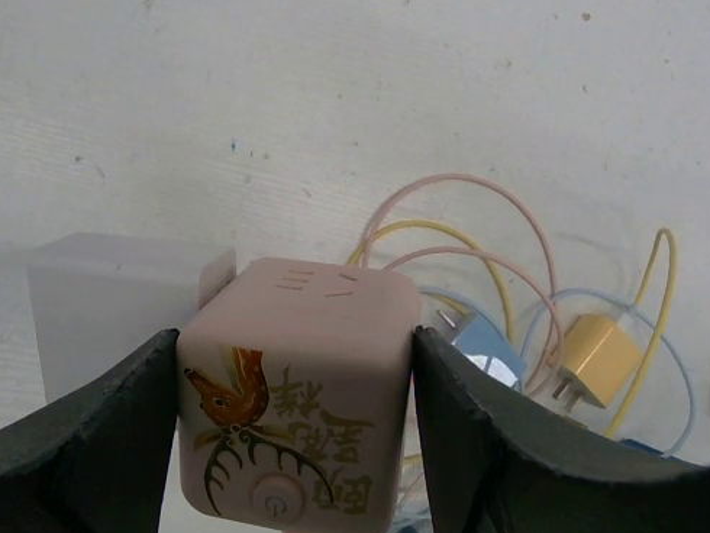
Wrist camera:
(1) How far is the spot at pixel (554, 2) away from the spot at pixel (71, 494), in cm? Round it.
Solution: about 39 centimeters
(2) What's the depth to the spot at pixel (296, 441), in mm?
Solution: about 133 millimeters
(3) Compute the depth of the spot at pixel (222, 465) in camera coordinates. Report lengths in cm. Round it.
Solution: about 14 centimeters
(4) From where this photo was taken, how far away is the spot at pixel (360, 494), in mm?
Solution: about 135 millimeters
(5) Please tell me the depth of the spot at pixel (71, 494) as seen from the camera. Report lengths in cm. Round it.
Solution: about 8 centimeters
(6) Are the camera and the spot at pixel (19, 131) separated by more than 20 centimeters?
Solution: yep
